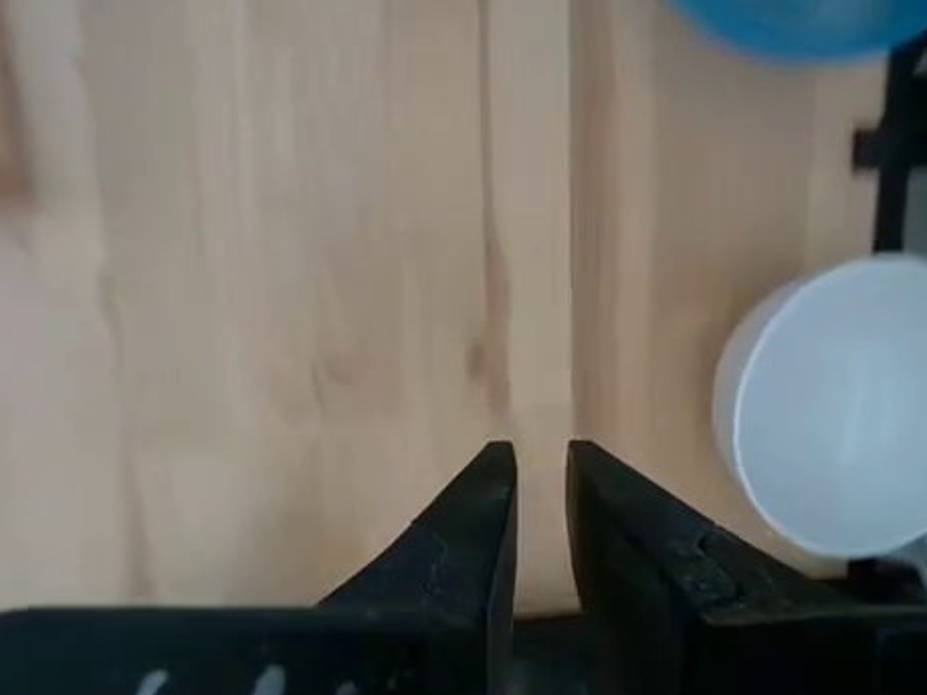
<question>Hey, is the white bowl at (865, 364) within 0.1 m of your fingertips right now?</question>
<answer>No.</answer>
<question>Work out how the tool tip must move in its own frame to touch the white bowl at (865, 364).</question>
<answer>Right by 0.208 m, down by 0.079 m, forward by 0.254 m.</answer>
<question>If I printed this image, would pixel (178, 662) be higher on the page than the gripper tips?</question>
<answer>No.</answer>
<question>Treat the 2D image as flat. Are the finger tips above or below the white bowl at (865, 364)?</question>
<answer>Below.</answer>
